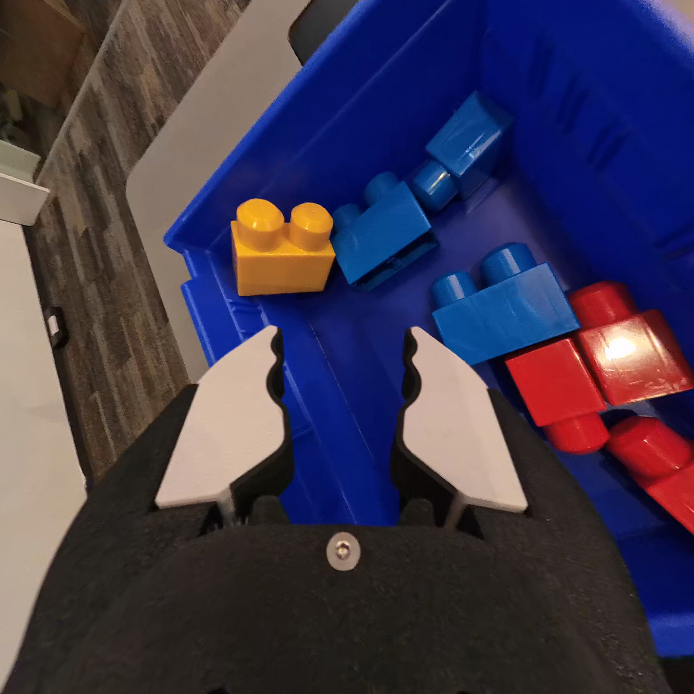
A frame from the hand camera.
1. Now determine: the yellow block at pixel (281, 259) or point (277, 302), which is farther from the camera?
Point (277, 302)
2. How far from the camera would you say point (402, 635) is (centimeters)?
Approx. 4.1 cm
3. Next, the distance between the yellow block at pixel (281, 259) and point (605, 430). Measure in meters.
Approx. 0.202 m
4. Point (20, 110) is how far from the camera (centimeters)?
Approx. 235.8 cm
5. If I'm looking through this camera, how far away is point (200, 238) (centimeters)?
Approx. 19.0 cm
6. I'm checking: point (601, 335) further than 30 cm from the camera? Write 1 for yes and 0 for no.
0
